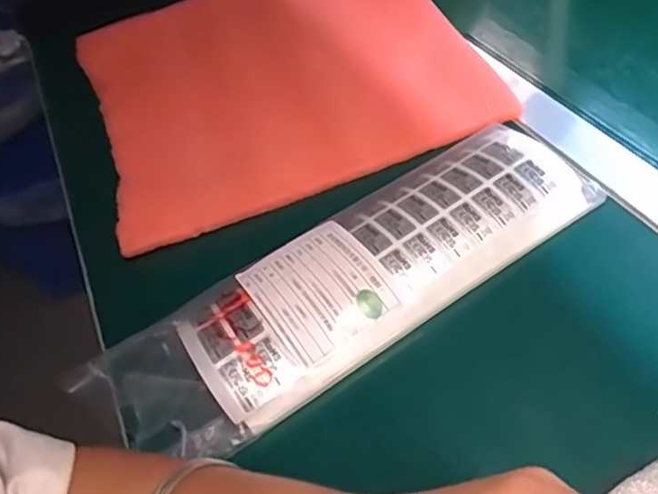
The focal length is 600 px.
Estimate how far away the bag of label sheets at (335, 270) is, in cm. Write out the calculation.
Edge pixels: (123, 430), (563, 160)
Physical size ≈ 33.5 cm
Apparent size = √((563 − 123)² + (430 − 160)²) = 516 px
Depth = focal length × physical size / apparent size = 600 × 33.5 / 516 = 39.0 cm
